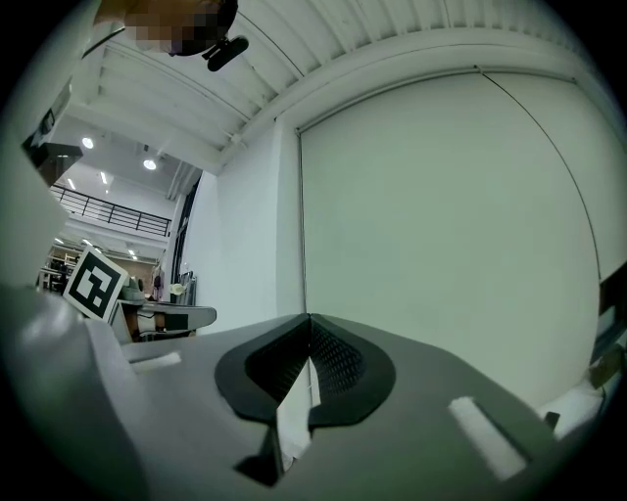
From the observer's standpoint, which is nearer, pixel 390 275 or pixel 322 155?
pixel 390 275

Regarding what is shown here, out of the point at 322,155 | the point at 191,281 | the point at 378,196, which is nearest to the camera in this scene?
the point at 378,196

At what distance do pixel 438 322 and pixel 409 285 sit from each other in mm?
181

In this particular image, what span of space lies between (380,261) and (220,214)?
1.330 metres

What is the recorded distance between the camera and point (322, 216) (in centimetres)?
78.4

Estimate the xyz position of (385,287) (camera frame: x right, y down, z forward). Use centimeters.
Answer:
(28.8, 15.5, 55.0)

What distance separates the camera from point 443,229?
461 millimetres

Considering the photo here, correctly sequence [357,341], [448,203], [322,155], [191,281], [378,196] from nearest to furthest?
[357,341]
[448,203]
[378,196]
[322,155]
[191,281]

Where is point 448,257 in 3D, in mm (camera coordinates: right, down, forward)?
(499, 34, 436)

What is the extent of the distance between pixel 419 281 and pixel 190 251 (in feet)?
7.412

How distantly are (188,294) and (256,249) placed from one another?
1.108 metres

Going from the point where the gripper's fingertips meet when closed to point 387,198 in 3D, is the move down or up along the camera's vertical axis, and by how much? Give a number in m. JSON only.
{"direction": "up", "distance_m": 0.284}

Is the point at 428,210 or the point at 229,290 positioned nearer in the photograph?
the point at 428,210

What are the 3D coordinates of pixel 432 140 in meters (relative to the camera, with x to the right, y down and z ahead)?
(0.597, -0.547, 0.520)

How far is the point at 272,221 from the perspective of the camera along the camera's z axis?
718 millimetres

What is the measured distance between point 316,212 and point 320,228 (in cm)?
10.2

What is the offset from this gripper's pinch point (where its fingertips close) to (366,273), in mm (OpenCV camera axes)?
(233, 53, 498)

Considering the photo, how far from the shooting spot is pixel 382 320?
1.729 ft

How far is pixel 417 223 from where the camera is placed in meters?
0.522

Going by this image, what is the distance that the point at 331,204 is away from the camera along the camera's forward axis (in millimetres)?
768

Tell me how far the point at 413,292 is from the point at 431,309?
9.5 centimetres

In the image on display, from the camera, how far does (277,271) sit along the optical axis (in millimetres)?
654

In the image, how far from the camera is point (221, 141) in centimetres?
131.4

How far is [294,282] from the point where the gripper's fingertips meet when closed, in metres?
0.638

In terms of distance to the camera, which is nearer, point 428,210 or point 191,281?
point 428,210

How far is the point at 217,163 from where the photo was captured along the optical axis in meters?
1.425

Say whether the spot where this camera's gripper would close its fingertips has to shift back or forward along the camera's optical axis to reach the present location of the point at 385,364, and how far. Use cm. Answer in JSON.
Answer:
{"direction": "back", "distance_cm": 5.3}
